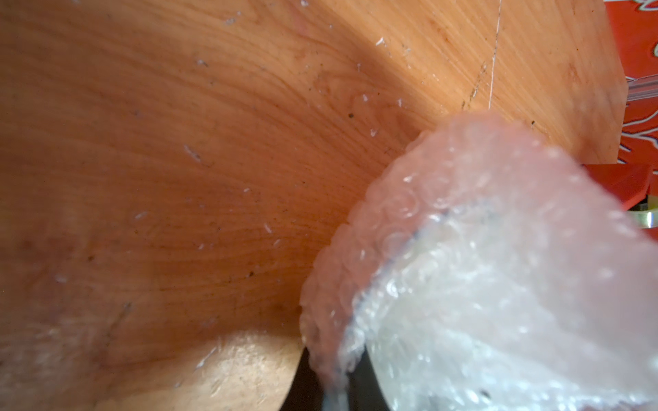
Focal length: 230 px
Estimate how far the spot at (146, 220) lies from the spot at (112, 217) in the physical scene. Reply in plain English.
The estimated distance from the spot at (146, 220) to the spot at (112, 217) is 0.8 cm.

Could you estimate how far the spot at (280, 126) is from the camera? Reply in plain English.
The z-distance from the camera to the spot at (280, 126) is 9.8 cm.

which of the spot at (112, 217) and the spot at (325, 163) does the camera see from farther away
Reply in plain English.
Between the spot at (112, 217) and the spot at (325, 163), the greater distance from the camera belongs to the spot at (325, 163).

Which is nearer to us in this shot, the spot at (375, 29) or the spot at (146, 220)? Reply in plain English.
Checking the spot at (375, 29) against the spot at (146, 220), the one with less depth is the spot at (146, 220).

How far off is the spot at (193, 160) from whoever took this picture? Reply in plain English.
The spot at (193, 160) appears at a camera distance of 8.3 cm.

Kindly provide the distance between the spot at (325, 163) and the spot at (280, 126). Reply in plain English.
The actual distance between the spot at (325, 163) and the spot at (280, 126) is close to 2.7 cm.

